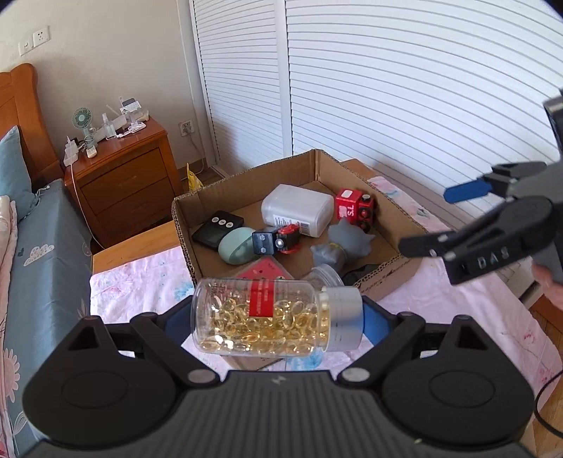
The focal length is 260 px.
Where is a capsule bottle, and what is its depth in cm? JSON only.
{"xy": [267, 317], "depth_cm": 12.1}
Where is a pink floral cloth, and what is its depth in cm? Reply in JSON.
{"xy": [141, 285], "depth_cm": 33.6}
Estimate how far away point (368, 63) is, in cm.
45.4
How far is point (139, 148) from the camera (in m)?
0.898
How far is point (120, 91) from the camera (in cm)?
99.9
